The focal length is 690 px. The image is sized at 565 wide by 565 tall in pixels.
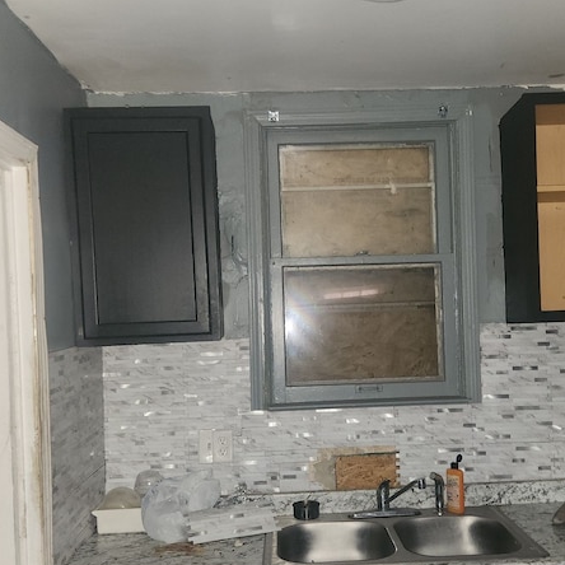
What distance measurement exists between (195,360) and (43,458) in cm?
81

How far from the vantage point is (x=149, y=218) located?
2349 millimetres

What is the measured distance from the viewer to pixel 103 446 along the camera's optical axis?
265 centimetres

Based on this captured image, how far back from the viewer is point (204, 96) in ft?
8.89

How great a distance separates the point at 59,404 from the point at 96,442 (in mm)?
445

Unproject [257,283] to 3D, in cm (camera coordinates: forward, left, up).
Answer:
(269, 10, 0)

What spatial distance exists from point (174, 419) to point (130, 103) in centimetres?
123

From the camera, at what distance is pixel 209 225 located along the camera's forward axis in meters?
2.36

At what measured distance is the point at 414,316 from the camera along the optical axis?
276 centimetres

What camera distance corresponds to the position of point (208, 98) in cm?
271

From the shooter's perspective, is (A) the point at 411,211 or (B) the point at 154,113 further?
(A) the point at 411,211

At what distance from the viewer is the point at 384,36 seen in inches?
85.8

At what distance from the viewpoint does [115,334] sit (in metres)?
2.34

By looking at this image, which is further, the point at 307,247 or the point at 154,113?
the point at 307,247

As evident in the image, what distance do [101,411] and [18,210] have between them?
0.96 meters

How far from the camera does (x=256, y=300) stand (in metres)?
2.69

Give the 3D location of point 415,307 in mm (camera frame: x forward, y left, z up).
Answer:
(2755, -536, -100)

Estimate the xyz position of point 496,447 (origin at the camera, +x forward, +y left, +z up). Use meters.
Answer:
(2.65, -0.84, -0.65)

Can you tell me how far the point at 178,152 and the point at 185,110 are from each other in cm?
14

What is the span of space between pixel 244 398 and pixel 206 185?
845 mm
